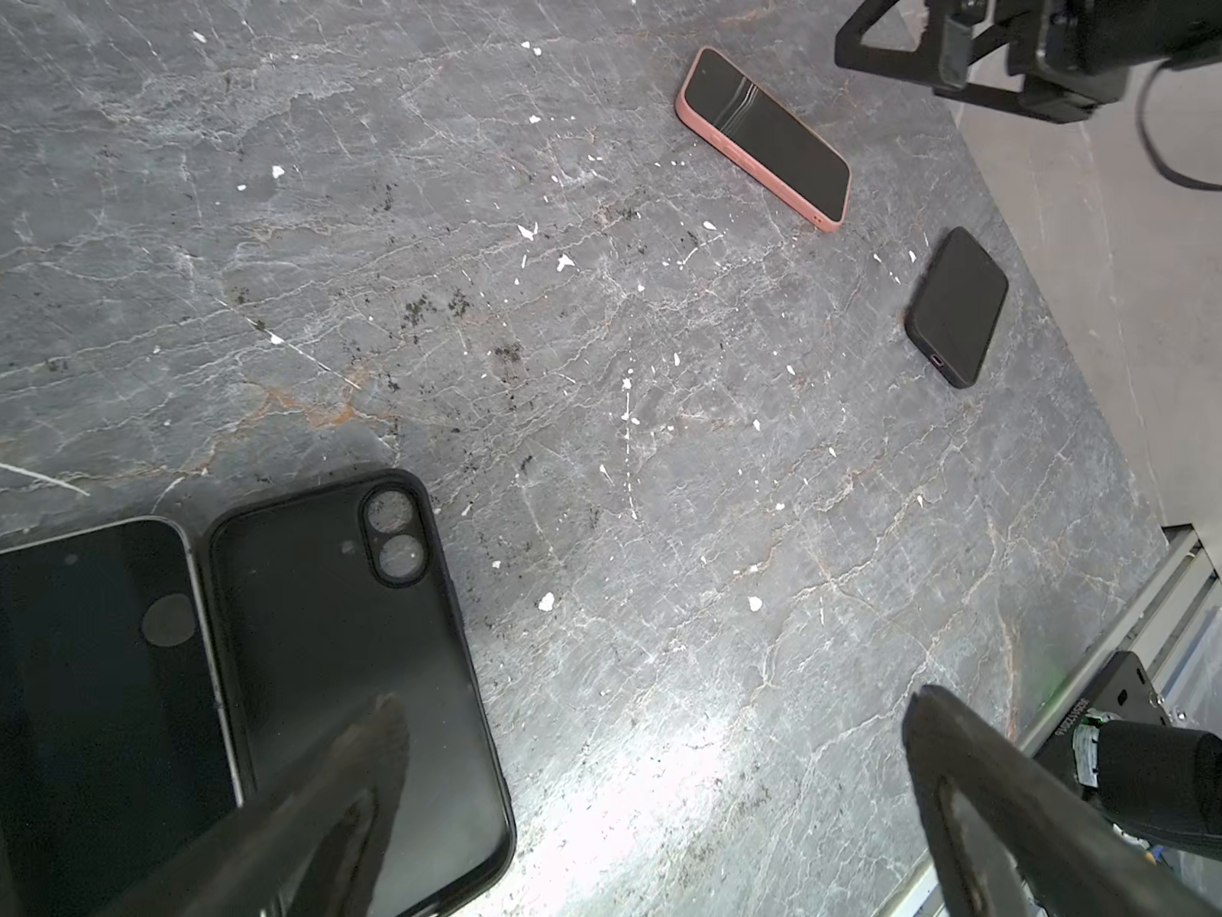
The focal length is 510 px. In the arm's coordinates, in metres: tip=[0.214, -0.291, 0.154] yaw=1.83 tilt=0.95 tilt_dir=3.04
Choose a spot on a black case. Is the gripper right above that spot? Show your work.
Black case: at (356, 682)
Where the gripper would land: (512, 695)
Offset right in the picture ≈ -0.059 m
Offset up in the picture ≈ 0.005 m
Picture right, in the arm's axes = (cos(yaw), sin(yaw)) = (cos(1.83), sin(1.83)) = (-0.256, 0.967)
Picture up, in the arm's axes = (-sin(yaw), cos(yaw)) = (-0.967, -0.256)
Move = offset right × picture right + offset up × picture up = -0.059 × (-0.256, 0.967) + 0.005 × (-0.967, -0.256) = (0.010, -0.058) m
New position = tip + move = (0.214, -0.291) + (0.010, -0.058) = (0.224, -0.349) m
Length of the move = √(0.010² + (-0.058)²) = 0.059 m
Lined up (within 0.02 m)? 0.059 ≥ 0.02, so no
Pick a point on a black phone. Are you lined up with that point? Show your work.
Black phone: at (62, 698)
Where the gripper would land: (512, 695)
Offset right in the picture ≈ -0.137 m
Offset up in the picture ≈ 0.002 m
Picture right, in the arm's axes = (cos(yaw), sin(yaw)) = (cos(1.83), sin(1.83)) = (-0.256, 0.967)
Picture up, in the arm's axes = (-sin(yaw), cos(yaw)) = (-0.967, -0.256)
Move = offset right × picture right + offset up × picture up = -0.137 × (-0.256, 0.967) + 0.002 × (-0.967, -0.256) = (0.033, -0.133) m
New position = tip + move = (0.214, -0.291) + (0.033, -0.133) = (0.247, -0.424) m
Length of the move = √(0.033² + (-0.133)²) = 0.137 m
Lined up (within 0.02 m)? 0.137 ≥ 0.02, so no
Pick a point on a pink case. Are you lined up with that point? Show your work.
Pink case: at (825, 222)
Where the gripper would land: (512, 695)
Offset right in the picture ≈ 0.200 m
Offset up in the picture ≈ 0.301 m
Picture right, in the arm's axes = (cos(yaw), sin(yaw)) = (cos(1.83), sin(1.83)) = (-0.256, 0.967)
Picture up, in the arm's axes = (-sin(yaw), cos(yaw)) = (-0.967, -0.256)
Move = offset right × picture right + offset up × picture up = 0.200 × (-0.256, 0.967) + 0.301 × (-0.967, -0.256) = (-0.342, 0.116) m
New position = tip + move = (0.214, -0.291) + (-0.342, 0.116) = (-0.128, -0.175) m
Length of the move = √((-0.342)² + 0.116²) = 0.361 m
Lined up (within 0.02 m)? 0.361 ≥ 0.02, so no
